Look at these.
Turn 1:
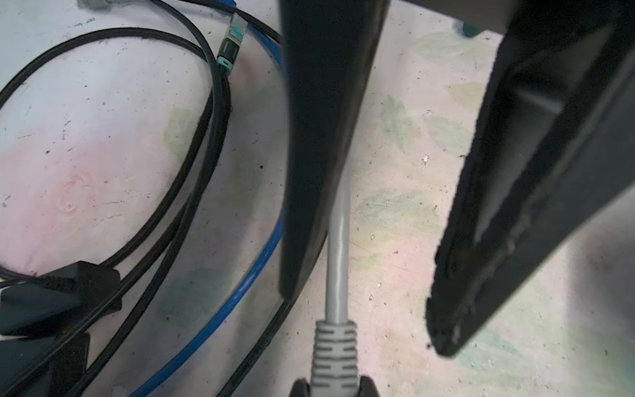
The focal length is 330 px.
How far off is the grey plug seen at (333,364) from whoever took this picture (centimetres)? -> 8.4 centimetres
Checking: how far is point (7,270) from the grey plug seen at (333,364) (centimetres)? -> 28.0 centimetres
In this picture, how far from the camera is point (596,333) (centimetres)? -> 17.1 centimetres
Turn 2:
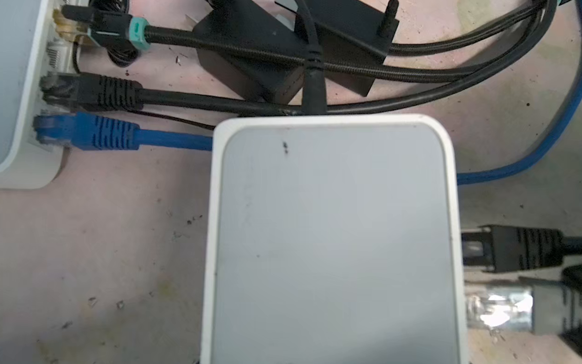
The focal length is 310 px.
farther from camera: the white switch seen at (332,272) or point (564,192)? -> point (564,192)
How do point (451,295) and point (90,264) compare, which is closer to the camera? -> point (451,295)
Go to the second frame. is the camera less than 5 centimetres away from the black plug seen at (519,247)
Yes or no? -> no
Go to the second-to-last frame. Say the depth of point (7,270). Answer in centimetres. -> 24.8 centimetres
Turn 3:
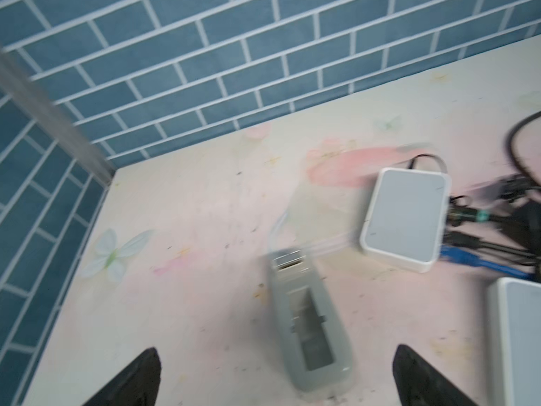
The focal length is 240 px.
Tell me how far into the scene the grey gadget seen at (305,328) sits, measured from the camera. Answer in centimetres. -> 19.1 centimetres
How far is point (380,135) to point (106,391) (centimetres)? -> 41.3 centimetres
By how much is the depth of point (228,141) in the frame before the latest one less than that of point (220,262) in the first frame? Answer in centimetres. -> 12.9 centimetres
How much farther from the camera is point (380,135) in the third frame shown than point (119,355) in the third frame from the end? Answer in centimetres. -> 16.6 centimetres
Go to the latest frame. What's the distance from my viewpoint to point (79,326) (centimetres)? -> 30.2 centimetres
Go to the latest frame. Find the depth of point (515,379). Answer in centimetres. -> 15.9 centimetres
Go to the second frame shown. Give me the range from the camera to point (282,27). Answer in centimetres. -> 16.0 centimetres
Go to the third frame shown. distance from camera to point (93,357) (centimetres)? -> 27.1 centimetres
